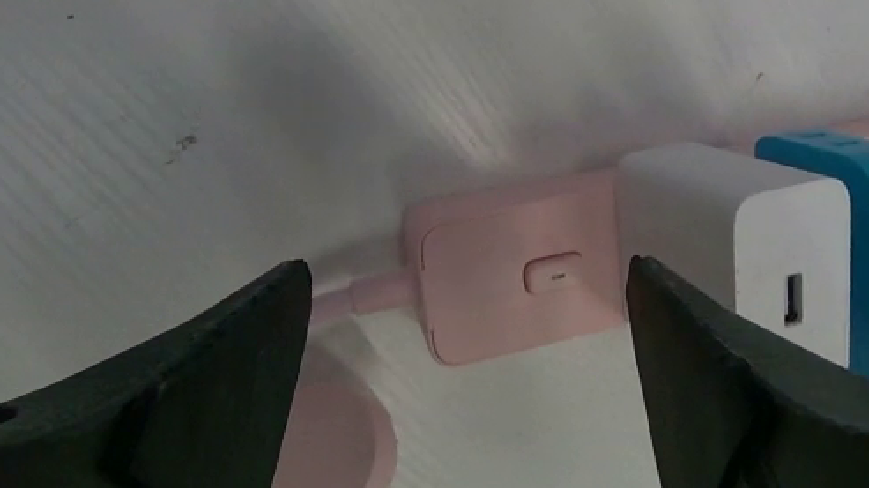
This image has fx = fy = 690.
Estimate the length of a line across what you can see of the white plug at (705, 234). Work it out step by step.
Actual size ≈ 6.1 cm
Opposite edges: (618, 210), (847, 275)
Size in the image = √((847 - 618)² + (275 - 210)²) = 238 px
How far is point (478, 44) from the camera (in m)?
0.205
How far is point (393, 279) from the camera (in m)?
0.204
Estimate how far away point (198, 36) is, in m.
0.181
